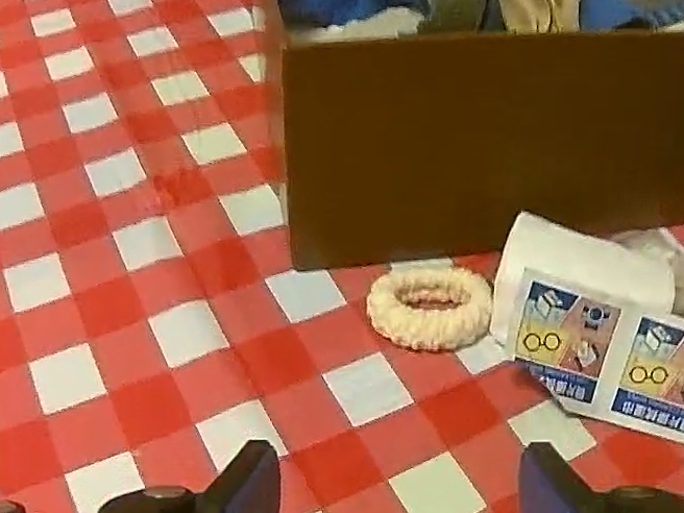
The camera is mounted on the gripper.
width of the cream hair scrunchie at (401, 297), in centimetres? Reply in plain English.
Measured across, the cream hair scrunchie at (401, 297) comes to 3.7 centimetres.
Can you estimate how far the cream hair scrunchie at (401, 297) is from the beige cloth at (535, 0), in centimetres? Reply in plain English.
The distance of the beige cloth at (535, 0) from the cream hair scrunchie at (401, 297) is about 21.7 centimetres.
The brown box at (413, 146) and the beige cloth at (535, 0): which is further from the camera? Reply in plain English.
Of the brown box at (413, 146) and the beige cloth at (535, 0), the one farther from the camera is the beige cloth.
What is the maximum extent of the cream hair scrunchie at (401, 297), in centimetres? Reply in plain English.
In real life, the cream hair scrunchie at (401, 297) is about 5.1 centimetres long.
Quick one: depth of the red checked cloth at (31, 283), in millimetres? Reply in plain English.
The depth of the red checked cloth at (31, 283) is 323 millimetres.
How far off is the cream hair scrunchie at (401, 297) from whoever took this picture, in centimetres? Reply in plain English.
Measured from the camera, the cream hair scrunchie at (401, 297) is 32.9 centimetres away.
